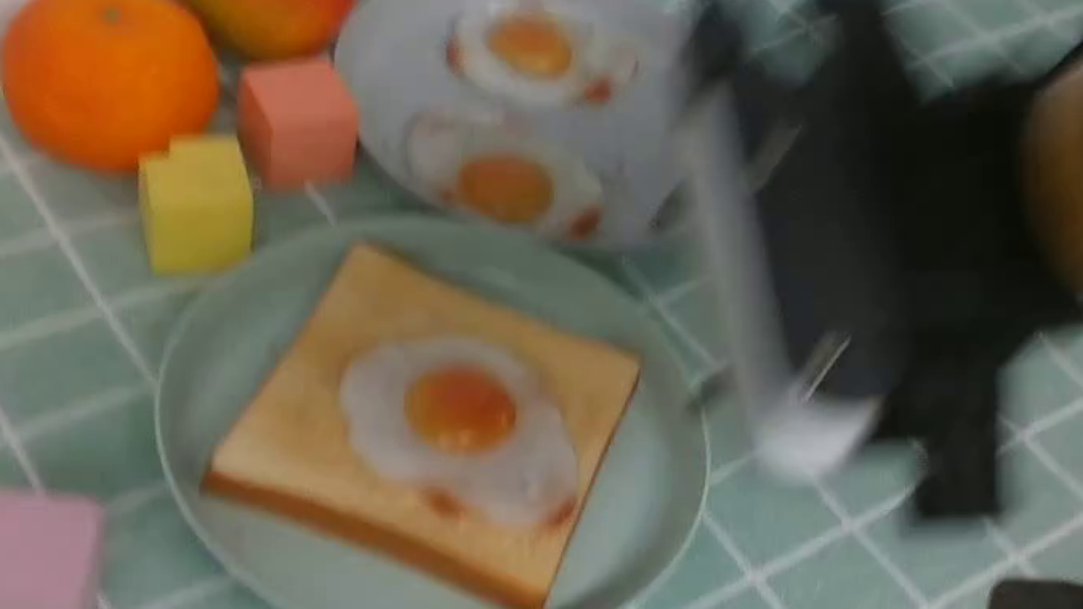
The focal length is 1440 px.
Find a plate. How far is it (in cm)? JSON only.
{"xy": [364, 598], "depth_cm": 45.0}
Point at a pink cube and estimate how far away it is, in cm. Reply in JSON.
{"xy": [29, 550], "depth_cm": 40.2}
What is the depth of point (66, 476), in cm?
46.4
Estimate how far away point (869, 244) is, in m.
0.331
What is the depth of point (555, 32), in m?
0.678
